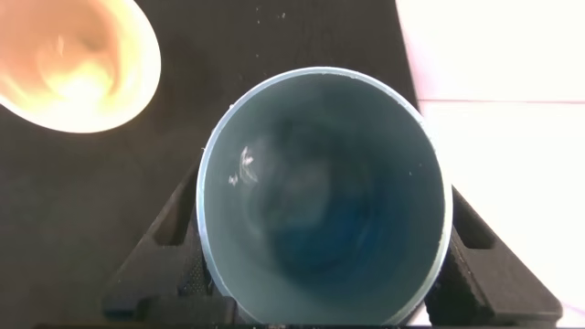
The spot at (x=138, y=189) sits 10.6 in from the camera.
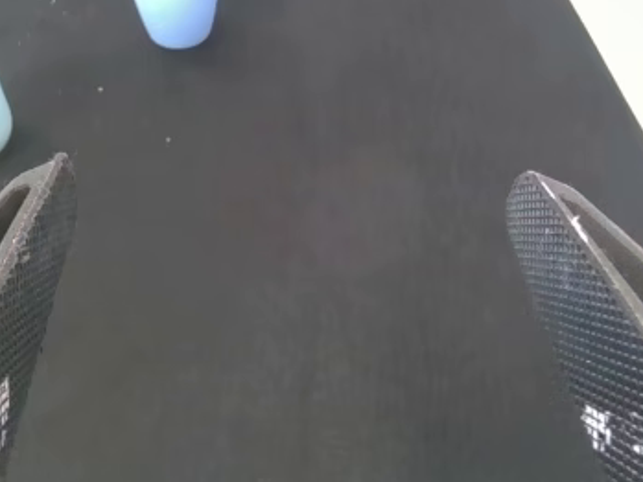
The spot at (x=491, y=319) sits 15.6 in from the camera.
